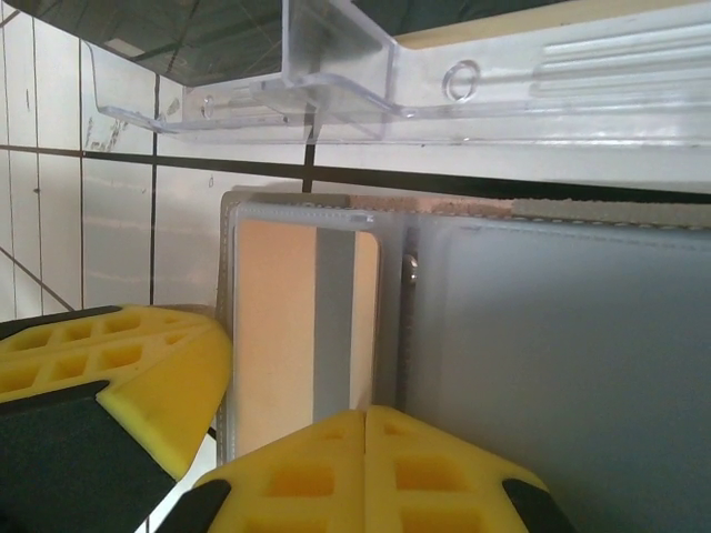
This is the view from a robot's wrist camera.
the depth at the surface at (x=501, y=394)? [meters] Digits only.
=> 0.081
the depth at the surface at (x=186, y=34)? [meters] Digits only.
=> 0.111
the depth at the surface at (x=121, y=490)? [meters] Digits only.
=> 0.111
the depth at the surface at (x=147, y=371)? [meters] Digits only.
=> 0.109
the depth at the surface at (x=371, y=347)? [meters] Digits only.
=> 0.092
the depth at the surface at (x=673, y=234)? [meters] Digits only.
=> 0.062
